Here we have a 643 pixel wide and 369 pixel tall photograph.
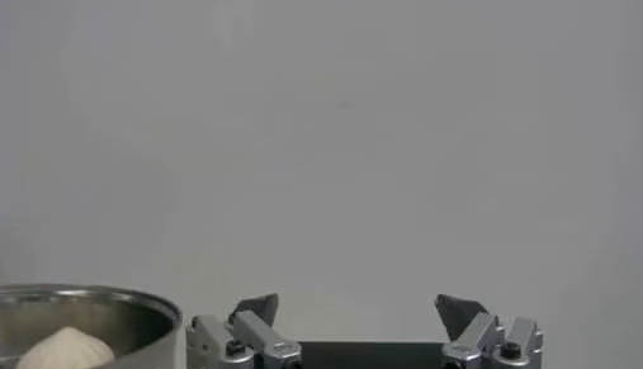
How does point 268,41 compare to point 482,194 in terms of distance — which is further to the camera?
point 268,41

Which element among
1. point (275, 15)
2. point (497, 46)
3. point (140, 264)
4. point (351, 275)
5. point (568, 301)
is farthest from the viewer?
point (140, 264)

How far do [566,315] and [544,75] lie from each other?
26.9 cm

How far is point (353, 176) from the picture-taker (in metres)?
0.557

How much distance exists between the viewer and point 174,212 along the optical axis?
68.6cm

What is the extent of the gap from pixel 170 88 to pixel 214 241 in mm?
272

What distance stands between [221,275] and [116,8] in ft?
1.746

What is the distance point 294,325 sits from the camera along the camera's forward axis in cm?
57.6

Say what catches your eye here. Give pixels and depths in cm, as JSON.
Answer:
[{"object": "baozi", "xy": [65, 349], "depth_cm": 36.0}]

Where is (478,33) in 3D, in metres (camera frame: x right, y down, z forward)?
(0.191, -0.183, 0.503)

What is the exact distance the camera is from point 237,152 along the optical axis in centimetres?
64.2

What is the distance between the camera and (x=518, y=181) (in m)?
0.468

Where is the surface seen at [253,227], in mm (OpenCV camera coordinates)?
(-101, 65, 619)

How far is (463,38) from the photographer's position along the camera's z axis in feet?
1.674

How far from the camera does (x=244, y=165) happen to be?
2.081ft

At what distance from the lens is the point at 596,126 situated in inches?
17.27

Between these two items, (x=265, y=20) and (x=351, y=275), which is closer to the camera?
(x=351, y=275)

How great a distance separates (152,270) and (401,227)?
1.408ft
